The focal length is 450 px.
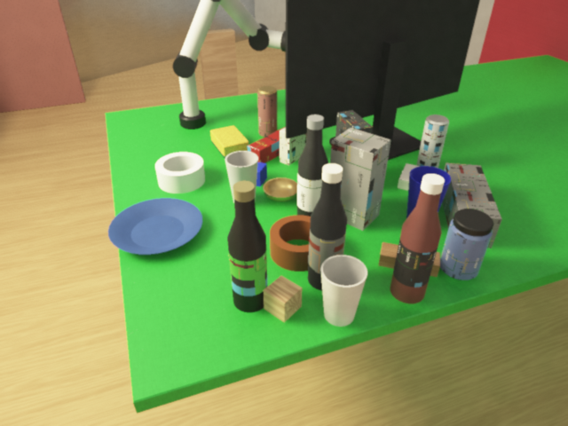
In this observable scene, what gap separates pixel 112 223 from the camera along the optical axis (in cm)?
90.3

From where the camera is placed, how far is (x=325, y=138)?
1.26 metres

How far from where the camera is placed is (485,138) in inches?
49.69

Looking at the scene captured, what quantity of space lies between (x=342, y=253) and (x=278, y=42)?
734 millimetres

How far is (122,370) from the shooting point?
151.1 cm

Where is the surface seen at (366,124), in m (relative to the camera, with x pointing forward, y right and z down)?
(0.952, 0.175, -0.189)

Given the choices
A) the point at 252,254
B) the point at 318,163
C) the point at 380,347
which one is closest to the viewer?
the point at 252,254

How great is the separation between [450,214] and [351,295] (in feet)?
1.21

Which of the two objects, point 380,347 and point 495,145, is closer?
point 495,145

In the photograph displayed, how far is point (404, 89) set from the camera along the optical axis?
116.9 centimetres

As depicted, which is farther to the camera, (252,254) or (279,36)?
(279,36)

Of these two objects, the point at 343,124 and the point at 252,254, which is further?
the point at 343,124

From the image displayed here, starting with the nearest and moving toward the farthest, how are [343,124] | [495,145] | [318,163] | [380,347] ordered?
[318,163] → [343,124] → [495,145] → [380,347]

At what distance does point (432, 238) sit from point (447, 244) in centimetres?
12.8

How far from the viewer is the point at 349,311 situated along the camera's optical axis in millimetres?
697

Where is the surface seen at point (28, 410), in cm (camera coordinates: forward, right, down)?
(139.5, -79.9, 61.8)

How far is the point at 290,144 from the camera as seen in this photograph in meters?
1.10

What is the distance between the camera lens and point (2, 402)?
141.6 centimetres

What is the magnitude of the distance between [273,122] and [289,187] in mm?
279

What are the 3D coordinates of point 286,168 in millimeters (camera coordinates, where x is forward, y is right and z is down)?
(1125, 6, -113)

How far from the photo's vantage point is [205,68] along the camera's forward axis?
2726mm

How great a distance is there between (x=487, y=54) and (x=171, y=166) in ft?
5.97

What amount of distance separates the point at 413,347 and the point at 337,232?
105.7 cm
